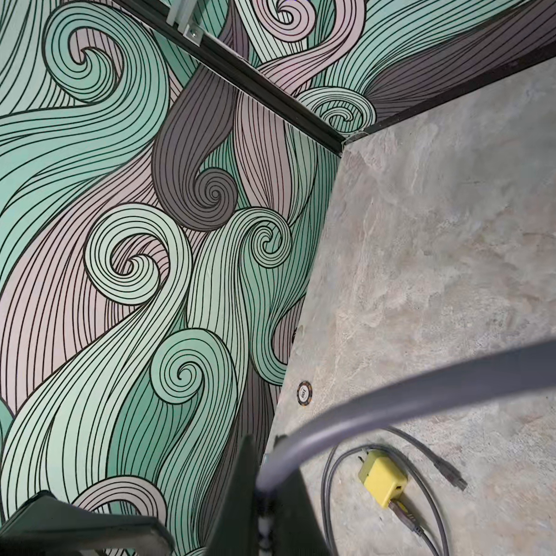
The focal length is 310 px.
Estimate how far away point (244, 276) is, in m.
0.631
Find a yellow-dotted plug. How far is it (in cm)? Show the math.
Position in the image: (382, 477)
Opposite edges: (367, 490), (394, 463)
Size in pixels = sqrt((394 - 367)**2 + (490 - 463)**2) = 38 px
Real size ~ 4.5 cm
Distance from the camera = focal length * real size / size in pixels = 310 * 4.5 / 38 = 36.7 cm
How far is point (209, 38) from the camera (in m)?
0.536
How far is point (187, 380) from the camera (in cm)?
58.4
